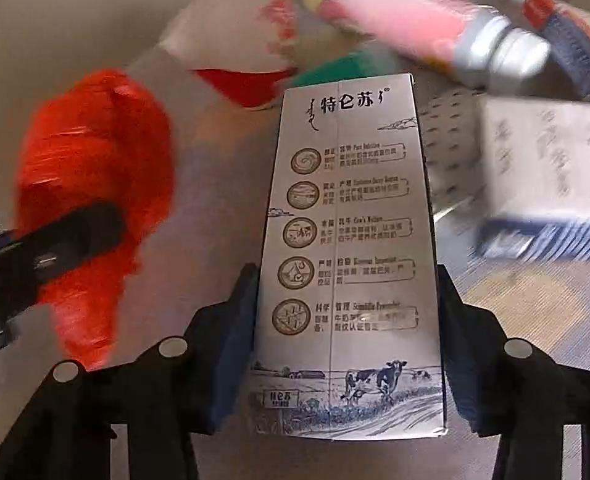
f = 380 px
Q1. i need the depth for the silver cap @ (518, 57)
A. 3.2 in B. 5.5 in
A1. B

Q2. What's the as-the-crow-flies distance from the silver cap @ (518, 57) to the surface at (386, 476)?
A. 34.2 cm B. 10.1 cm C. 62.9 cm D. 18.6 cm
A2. D

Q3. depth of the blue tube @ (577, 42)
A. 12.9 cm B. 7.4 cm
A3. A

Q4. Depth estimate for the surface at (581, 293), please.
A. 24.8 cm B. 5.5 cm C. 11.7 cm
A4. C

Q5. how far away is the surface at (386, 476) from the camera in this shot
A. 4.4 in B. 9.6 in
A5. A

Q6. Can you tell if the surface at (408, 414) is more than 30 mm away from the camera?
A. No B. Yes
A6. B

